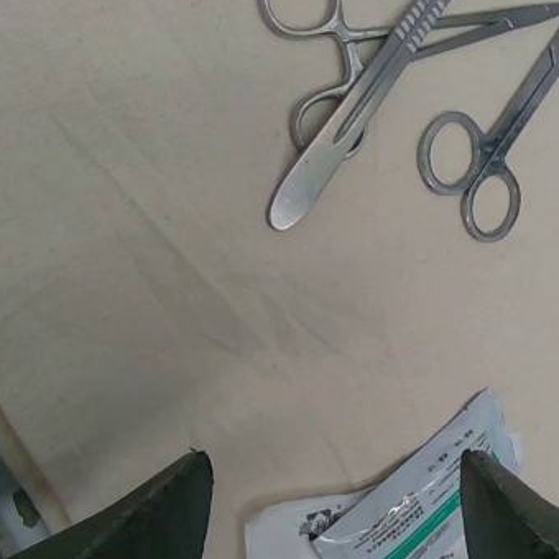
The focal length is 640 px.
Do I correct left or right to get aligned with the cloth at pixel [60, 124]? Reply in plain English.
For the cloth at pixel [60, 124], it's left.

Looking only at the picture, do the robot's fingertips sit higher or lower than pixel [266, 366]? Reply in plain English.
The robot's fingertips are lower in the picture.

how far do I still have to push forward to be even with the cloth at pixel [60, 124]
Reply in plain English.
About 6.4 cm, forward only.

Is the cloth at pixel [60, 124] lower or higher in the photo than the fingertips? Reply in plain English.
In the photo, the cloth at pixel [60, 124] appears higher than the fingertips.

